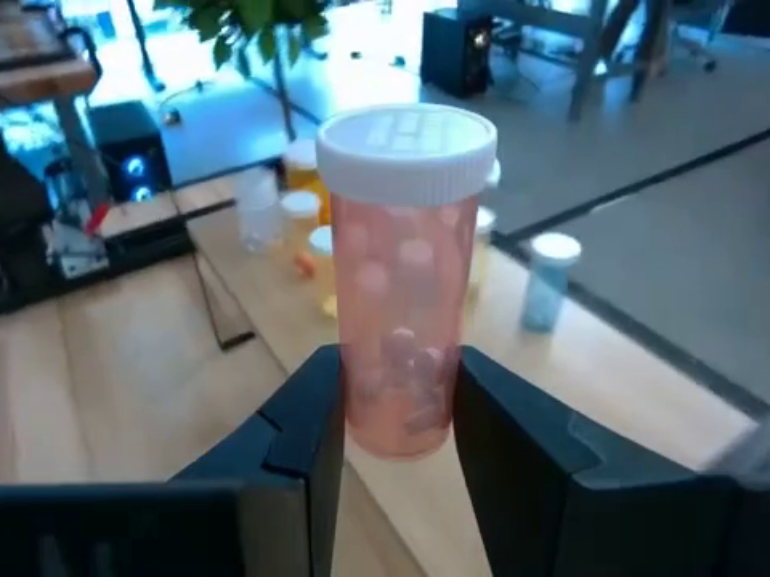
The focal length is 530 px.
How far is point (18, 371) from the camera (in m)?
0.526
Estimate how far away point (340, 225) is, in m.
0.083
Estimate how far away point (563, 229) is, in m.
2.194
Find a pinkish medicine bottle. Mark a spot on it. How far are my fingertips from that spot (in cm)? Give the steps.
Where the fingertips would meet: pixel (411, 373), depth ≈ 10.9 cm
Pinkish medicine bottle: pixel (401, 274), depth ≈ 8.3 cm
Ahead = object depth − fingertip depth = 8.3 − 10.9 = -2.6 cm
Right of the fingertips ≈ -0.4 cm
Down from the fingertips ≈ -2.0 cm
Distance = √(ahead² + right² + down²) = √((-2.6)² + (-0.4)² + (-2.0)²) = 3.3 cm
